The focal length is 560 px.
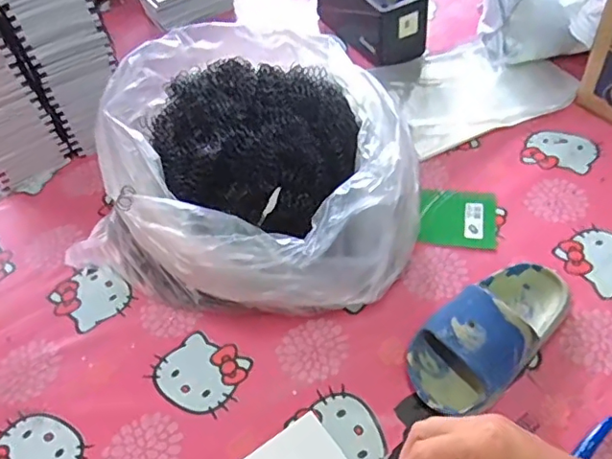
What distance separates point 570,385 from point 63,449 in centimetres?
44.1

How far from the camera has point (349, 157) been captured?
56.1 cm

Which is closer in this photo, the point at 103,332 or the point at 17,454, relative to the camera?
the point at 17,454

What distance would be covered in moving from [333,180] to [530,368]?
0.247m

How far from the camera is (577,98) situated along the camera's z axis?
708 mm

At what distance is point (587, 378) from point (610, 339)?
45 millimetres

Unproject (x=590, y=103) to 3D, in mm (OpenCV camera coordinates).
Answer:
(356, -157, 696)

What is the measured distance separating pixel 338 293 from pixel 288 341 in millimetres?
71

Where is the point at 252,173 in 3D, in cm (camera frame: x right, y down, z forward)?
(-4.8, -5.0, 49.8)

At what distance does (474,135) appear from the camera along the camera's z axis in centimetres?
69.3

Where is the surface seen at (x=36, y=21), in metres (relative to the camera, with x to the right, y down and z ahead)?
(-0.291, -0.225, 0.608)

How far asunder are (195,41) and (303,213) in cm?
28.0

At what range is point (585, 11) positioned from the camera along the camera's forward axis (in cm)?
66.0

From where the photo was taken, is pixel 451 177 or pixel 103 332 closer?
pixel 103 332

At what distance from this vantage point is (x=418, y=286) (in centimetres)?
55.5

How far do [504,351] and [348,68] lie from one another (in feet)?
1.109

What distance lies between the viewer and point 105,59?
0.678m

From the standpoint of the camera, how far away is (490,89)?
0.757 meters

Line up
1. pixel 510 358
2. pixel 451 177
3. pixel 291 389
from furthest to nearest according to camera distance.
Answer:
pixel 451 177
pixel 291 389
pixel 510 358

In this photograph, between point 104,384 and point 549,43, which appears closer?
point 104,384

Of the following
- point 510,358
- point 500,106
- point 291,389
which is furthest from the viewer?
point 500,106

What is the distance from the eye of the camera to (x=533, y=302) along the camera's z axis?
51.4 centimetres

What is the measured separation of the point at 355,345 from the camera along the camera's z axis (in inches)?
20.41
